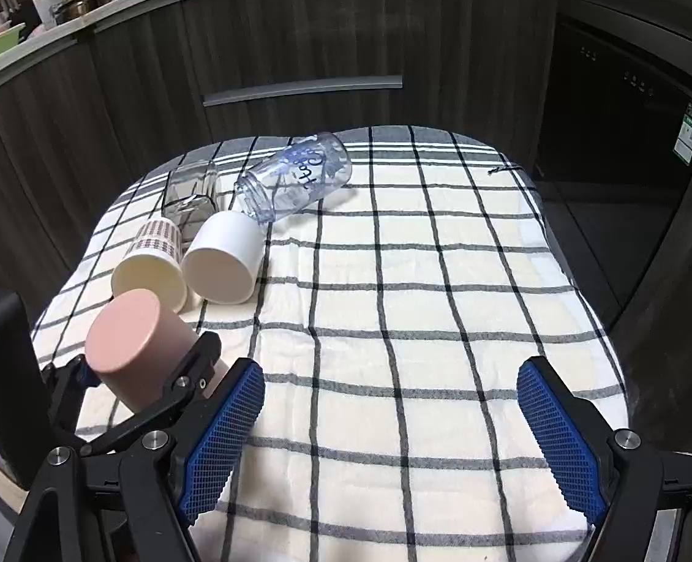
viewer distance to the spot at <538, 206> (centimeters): 38.8
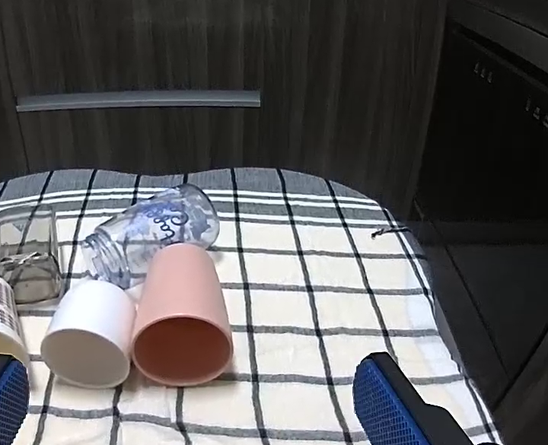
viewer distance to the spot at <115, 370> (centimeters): 31.7
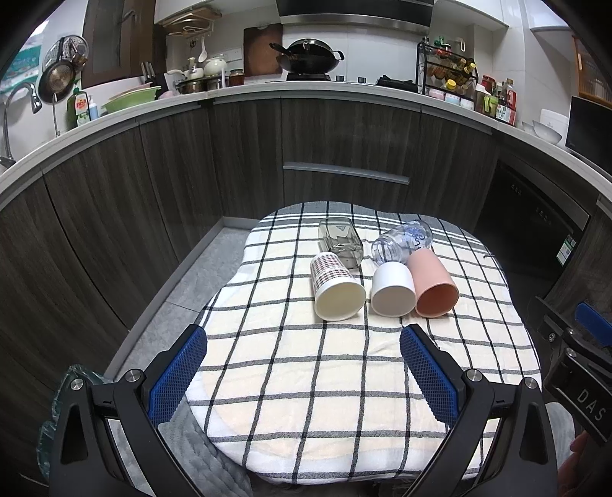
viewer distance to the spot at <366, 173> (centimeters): 98.5
